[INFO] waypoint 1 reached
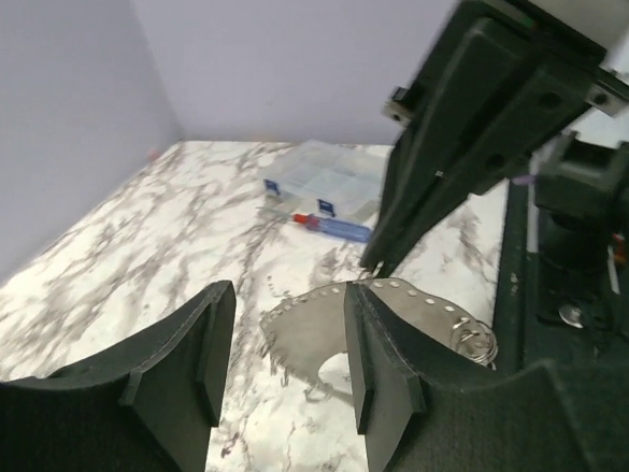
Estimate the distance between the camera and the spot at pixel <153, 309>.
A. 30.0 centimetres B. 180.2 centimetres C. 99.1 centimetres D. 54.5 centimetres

D

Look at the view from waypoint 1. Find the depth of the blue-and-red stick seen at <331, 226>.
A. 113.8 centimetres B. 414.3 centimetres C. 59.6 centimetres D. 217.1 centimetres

C

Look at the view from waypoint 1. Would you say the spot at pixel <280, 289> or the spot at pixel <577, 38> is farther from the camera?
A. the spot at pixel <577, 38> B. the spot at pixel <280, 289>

B

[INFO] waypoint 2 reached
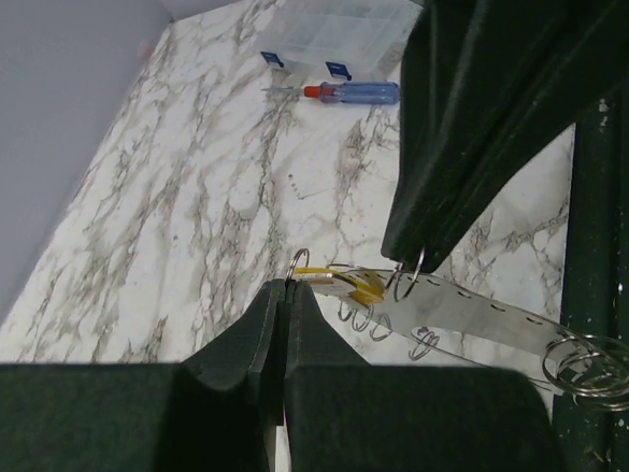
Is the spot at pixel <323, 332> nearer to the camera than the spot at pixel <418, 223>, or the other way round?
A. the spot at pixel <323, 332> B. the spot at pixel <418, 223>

A

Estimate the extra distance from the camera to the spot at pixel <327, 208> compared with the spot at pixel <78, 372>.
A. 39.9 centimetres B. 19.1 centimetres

A

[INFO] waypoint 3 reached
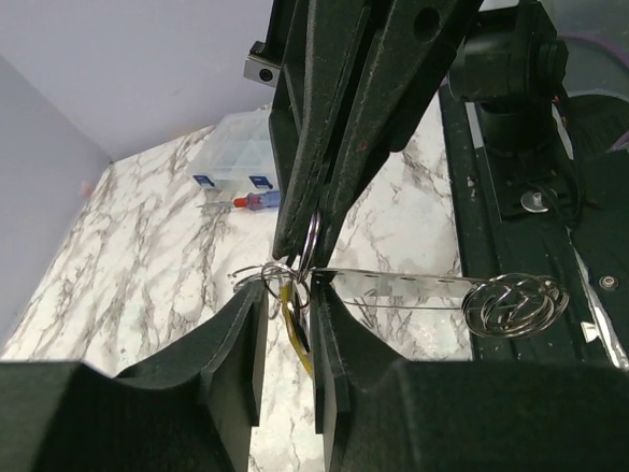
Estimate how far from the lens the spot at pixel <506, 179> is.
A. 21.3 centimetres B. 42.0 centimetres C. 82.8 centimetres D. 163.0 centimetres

B

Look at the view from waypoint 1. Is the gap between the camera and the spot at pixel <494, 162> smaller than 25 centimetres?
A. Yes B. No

A

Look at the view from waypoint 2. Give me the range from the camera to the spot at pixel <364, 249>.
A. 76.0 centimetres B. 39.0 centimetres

B

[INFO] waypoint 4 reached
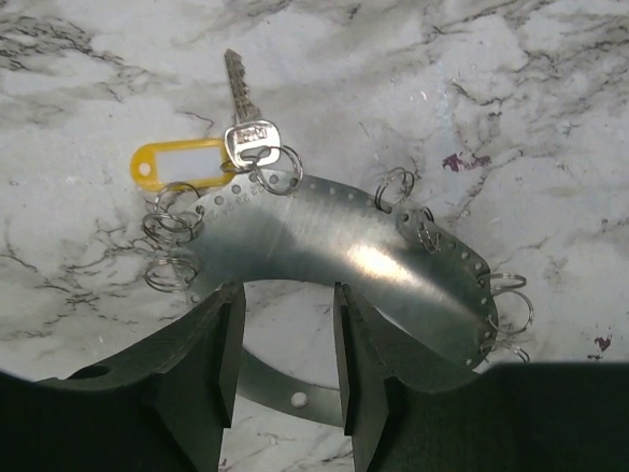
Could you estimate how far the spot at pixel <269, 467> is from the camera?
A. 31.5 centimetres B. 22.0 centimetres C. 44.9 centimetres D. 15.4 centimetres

B

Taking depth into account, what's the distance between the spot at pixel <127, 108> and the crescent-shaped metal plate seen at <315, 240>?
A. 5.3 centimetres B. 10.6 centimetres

B

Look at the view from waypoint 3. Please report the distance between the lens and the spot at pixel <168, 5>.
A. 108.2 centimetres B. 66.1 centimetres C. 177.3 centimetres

B

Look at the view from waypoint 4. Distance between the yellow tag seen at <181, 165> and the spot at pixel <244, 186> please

3.1 centimetres

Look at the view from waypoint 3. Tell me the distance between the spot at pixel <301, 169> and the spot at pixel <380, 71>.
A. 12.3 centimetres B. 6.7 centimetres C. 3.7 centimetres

C

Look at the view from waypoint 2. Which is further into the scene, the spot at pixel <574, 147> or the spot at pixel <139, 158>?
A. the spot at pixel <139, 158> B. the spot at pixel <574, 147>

A

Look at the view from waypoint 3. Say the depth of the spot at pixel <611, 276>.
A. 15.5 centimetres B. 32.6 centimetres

B

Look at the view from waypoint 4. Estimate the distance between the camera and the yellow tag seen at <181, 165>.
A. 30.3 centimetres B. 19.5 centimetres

B

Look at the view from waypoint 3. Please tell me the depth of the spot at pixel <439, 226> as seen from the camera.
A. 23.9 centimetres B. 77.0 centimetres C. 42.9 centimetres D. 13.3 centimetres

C

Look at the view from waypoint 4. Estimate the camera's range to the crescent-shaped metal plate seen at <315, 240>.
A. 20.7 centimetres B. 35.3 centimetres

A

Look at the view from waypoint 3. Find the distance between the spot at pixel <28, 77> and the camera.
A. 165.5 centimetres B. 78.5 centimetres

B

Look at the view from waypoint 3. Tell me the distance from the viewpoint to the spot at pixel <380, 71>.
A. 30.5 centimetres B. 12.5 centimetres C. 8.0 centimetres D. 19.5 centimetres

B

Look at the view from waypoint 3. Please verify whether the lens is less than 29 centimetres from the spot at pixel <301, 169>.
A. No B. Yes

B

